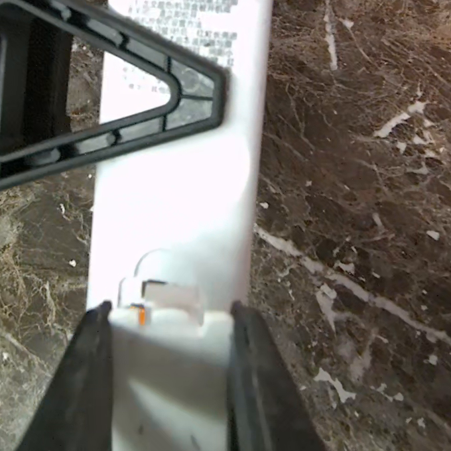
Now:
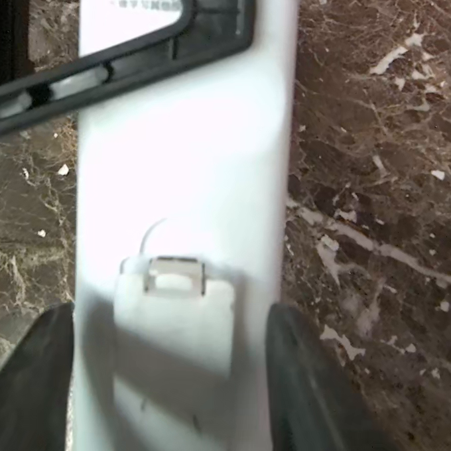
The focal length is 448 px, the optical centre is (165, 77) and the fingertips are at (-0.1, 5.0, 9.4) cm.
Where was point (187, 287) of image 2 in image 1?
[185, 318]
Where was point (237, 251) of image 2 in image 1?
[208, 279]
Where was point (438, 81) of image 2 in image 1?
[437, 147]
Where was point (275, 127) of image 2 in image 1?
[242, 186]
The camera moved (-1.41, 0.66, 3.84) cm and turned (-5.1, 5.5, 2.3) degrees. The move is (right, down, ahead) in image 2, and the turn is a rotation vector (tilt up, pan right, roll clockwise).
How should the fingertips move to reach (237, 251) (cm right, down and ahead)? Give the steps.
Match in image 1: (208, 279)
Lens distortion: small
Without the rotation = (208, 279) rotated by (5.1, -5.5, -2.3) degrees = (171, 231)
Shift in x = 171 - 237 = -66 px
Pixels from centre = 171 - 165 = 6 px
Depth = (focal length * move right - pixels from centre * move ahead) / shift = (448 * (-1.41) - 6 * 3.84) / (-66) = (-631.68 - 23.04) / (-66) = -654.72 / (-66) = 9.9 cm
Right of the camera ≈ 1.6 cm
Down from the camera ≈ 3.6 cm
From the fingertips = (right, down, depth) - fingertips = (1.6, 3.6, 9.9) - (-0.1, 5.0, 9.4) = (1.7, -1.4, 0.5) cm
Between the fingers? maybe
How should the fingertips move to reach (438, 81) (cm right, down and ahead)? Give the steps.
Match in image 1: (437, 147)
Lens distortion: small
Without the rotation = (437, 147) rotated by (5.1, -5.5, -2.3) degrees = (381, 95)
Shift in x = 381 - 438 = -57 px
Pixels from centre = 381 - 165 = 216 px
Depth = (focal length * move right - pixels from centre * move ahead) / shift = (448 * (-1.41) - 216 * 3.84) / (-57) = (-631.68 - 829.44) / (-57) = -1461.12 / (-57) = 25.6 cm
Right of the camera = (x - centre x) * depth / focal length = (438 - 165) * 25.6 / 448 = 15.6 cm
Down from the camera = (y - centre y) * depth / focal length = (81 - 77) * 25.6 / 448 = 0.2 cm
From the fingertips = (right, down, depth) - fingertips = (15.6, 0.2, 25.6) - (-0.1, 5.0, 9.4) = (15.7, -4.8, 16.2) cm
Between the fingers? no
